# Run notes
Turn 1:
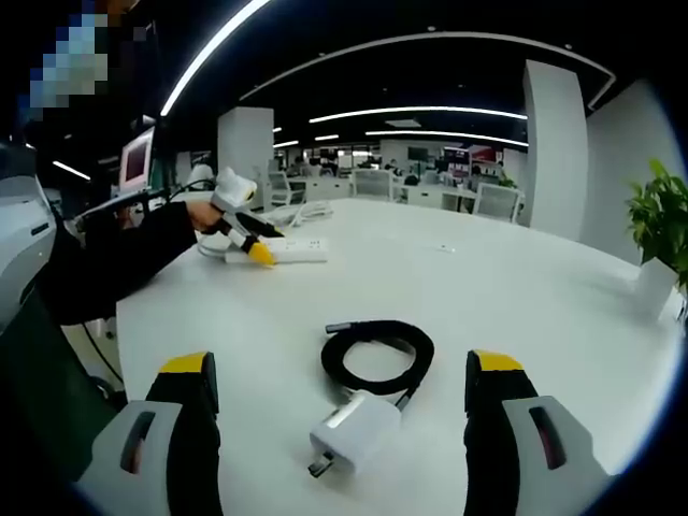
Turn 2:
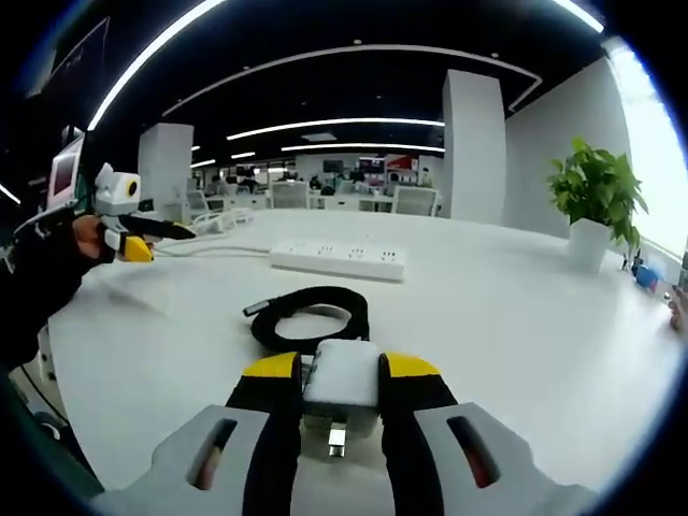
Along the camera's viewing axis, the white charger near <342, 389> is 88 mm out.
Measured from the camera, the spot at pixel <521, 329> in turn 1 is 229 mm away.
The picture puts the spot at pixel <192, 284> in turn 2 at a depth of 272 mm.
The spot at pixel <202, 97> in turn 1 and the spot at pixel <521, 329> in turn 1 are 5440 mm apart.
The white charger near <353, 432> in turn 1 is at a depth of 101 mm.
